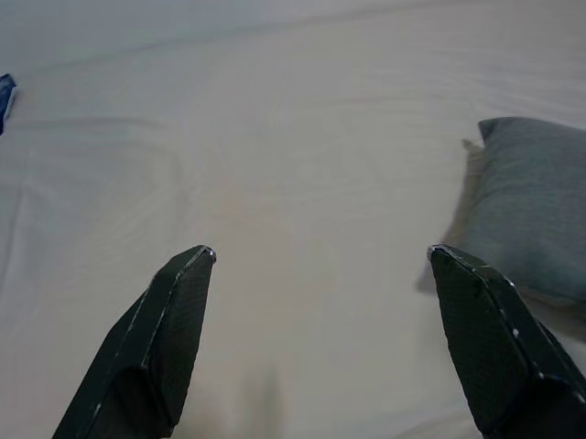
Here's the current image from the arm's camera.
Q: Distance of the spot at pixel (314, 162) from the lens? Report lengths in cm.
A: 51.7 centimetres
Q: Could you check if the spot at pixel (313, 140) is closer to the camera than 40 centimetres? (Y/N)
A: N
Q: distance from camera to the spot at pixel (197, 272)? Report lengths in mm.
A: 96 millimetres
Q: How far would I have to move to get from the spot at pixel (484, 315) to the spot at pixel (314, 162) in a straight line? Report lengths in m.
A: 0.449 metres
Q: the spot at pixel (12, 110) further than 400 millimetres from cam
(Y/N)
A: Y
